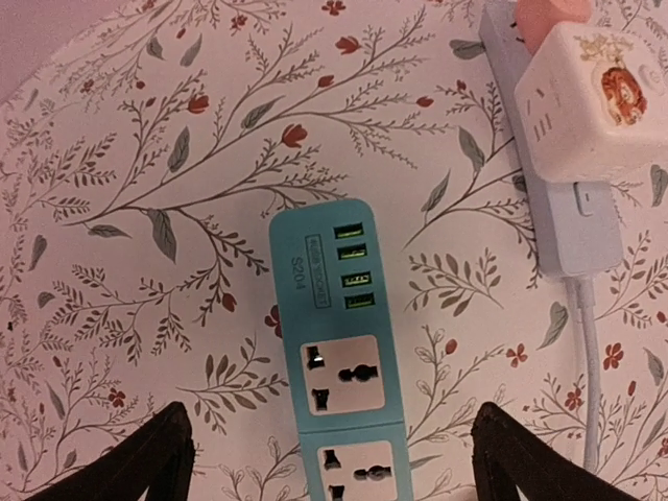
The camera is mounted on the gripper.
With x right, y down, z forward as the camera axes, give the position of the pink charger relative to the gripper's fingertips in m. (0.111, -0.176, 0.050)
